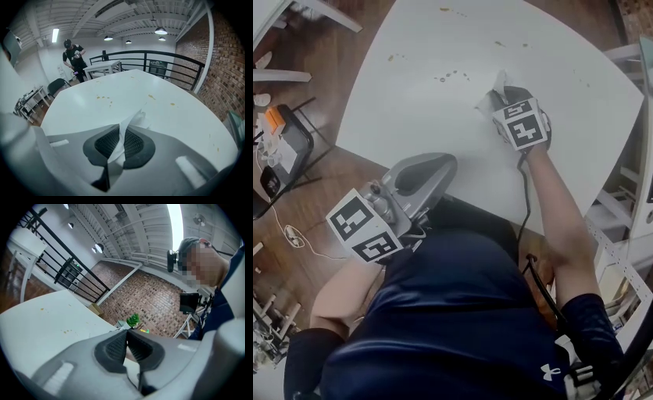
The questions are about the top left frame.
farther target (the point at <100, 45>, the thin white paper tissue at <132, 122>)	the point at <100, 45>
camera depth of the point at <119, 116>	12.7 centimetres
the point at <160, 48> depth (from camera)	340.6 centimetres
